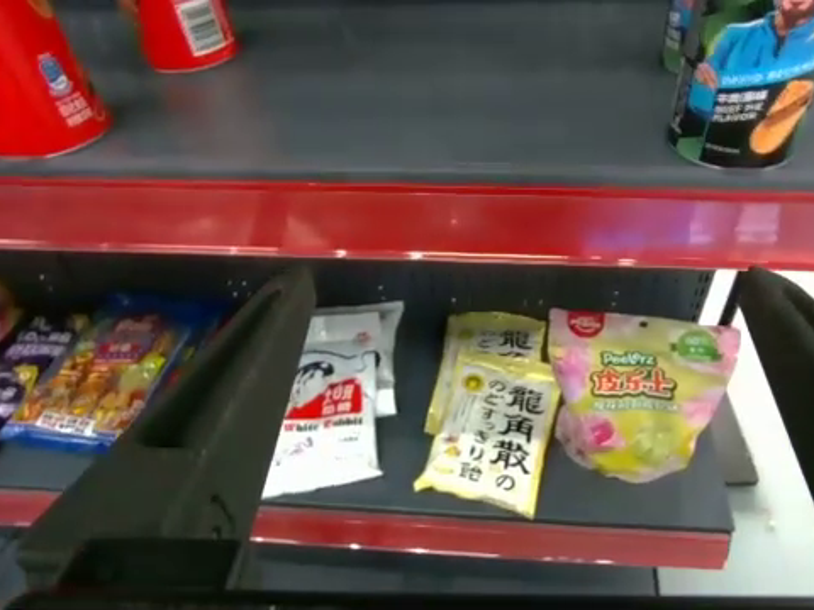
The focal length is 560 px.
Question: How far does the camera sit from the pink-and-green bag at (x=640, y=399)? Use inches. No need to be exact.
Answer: approx. 22 in

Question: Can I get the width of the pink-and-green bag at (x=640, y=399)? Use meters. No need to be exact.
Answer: approx. 0.15 m

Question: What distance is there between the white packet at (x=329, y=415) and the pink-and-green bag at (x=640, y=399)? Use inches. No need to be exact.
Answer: approx. 14 in

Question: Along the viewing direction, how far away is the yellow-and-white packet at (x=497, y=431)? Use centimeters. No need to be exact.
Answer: approx. 64 cm

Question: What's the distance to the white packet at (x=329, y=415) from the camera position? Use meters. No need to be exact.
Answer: approx. 0.65 m

